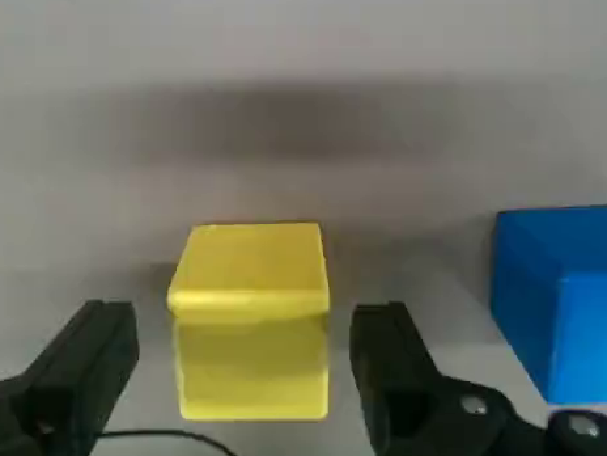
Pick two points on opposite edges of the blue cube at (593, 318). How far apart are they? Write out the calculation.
Physical span ≈ 6.8 cm
Opposite edges: (593, 206), (593, 401)
Apparent span = 401 − 206 = 195 px
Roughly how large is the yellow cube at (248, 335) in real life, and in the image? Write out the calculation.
Physical span ≈ 6.4 cm
Opposite edges: (247, 225), (250, 419)
Apparent span = √((250 − 247)² + (419 − 225)²) = 194 px
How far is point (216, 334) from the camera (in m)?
0.15
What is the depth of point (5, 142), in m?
0.18
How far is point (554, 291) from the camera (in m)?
0.15
